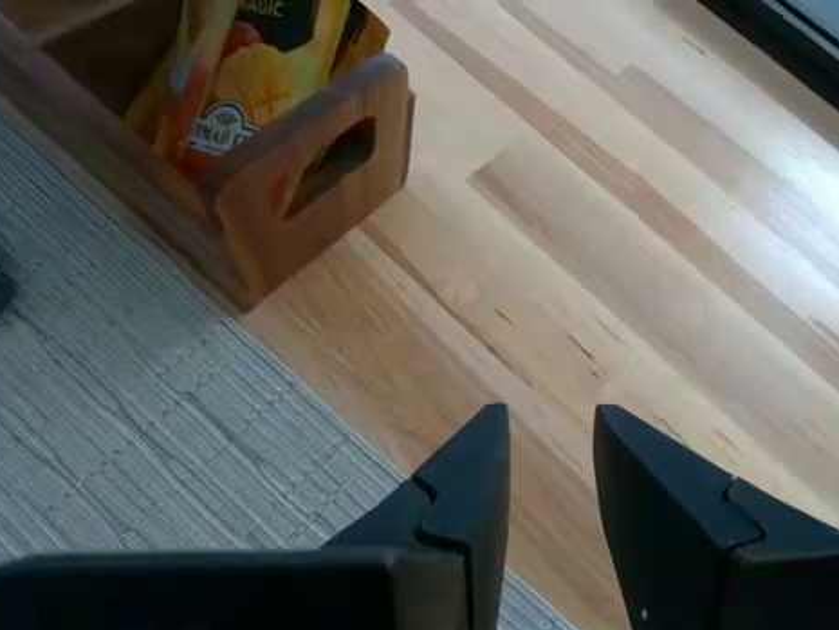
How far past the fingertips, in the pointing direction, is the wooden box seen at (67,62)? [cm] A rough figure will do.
9 cm forward.
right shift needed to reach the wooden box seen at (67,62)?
No
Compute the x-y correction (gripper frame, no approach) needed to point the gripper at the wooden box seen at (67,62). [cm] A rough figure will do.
14 cm left and 7 cm up.
